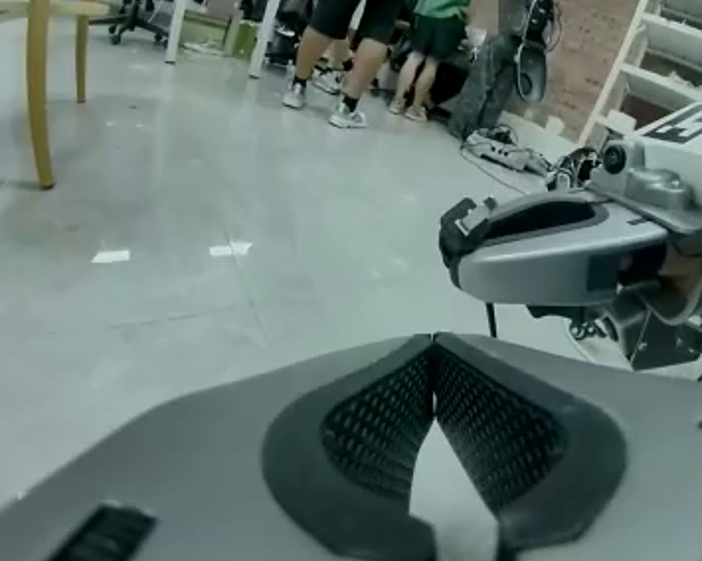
Input: Determine whether the point at (252, 297) is positioned at a distance of less than 0.21 metres from the camera. Return JSON.
Output: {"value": false}
Input: Where along the depth axis is the point at (335, 60), counting from the camera? Use m. Return JSON.
Output: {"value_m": 1.77}
Input: What's the distance from my viewpoint to the point at (580, 279)? Use m. Return JSON.
Output: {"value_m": 0.11}
